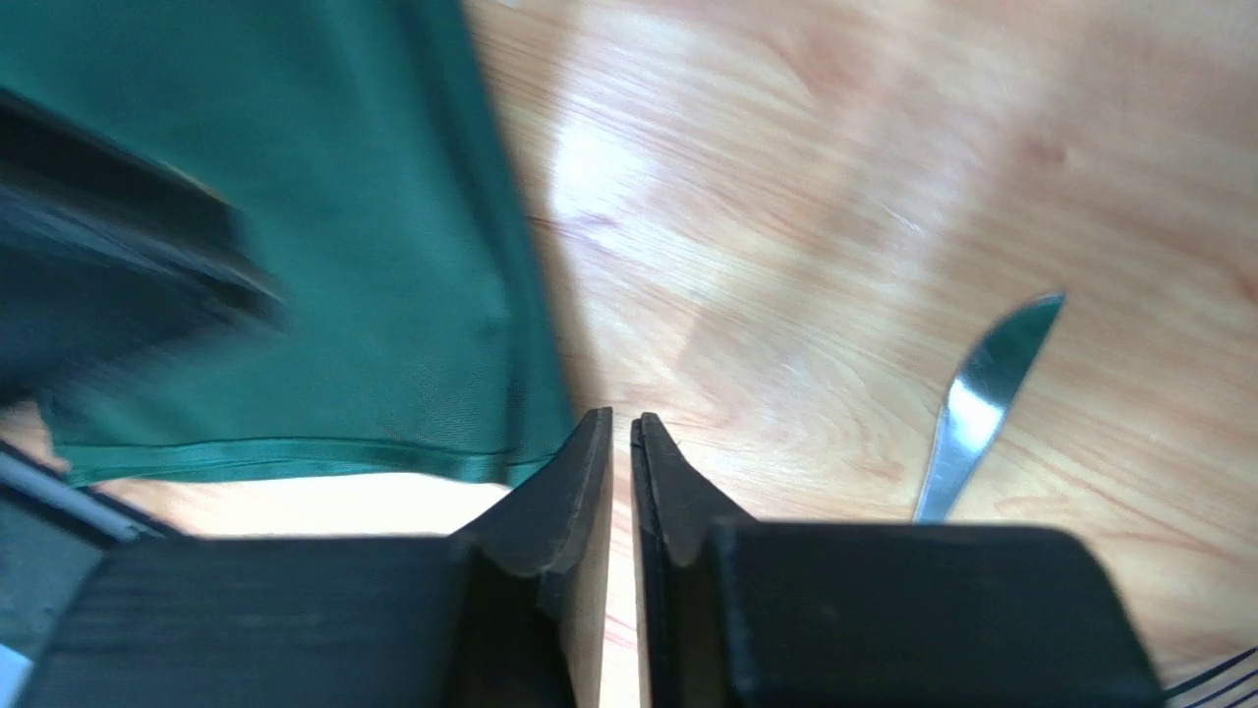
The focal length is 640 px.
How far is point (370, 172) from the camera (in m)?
0.184
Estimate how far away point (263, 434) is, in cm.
24.1
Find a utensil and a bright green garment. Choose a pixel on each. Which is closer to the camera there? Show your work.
Utensil: pixel (994, 370), depth ≈ 16.0 cm
Bright green garment: pixel (303, 101), depth ≈ 18.1 cm
Compare the depths: 16.0 < 18.1
Answer: utensil
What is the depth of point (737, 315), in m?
0.173
